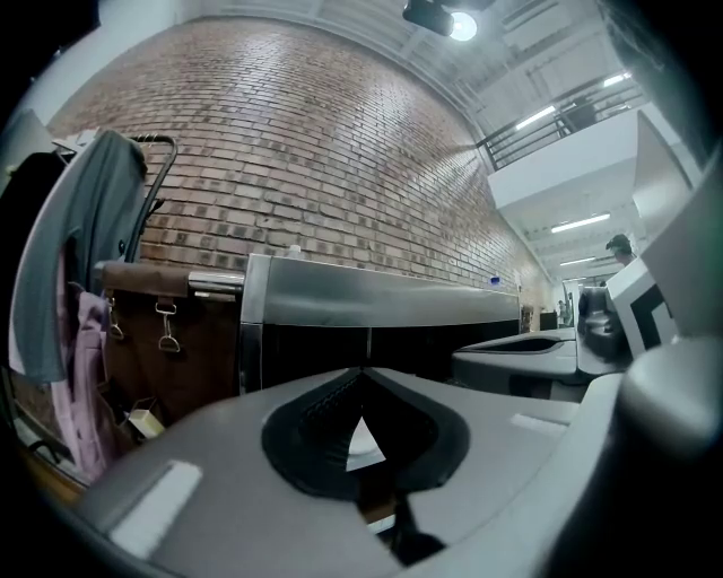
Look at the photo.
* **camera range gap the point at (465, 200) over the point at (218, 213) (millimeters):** 946
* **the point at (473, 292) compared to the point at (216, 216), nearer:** point at (473, 292)
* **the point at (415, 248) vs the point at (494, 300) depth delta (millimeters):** 599
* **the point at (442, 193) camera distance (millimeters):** 1234
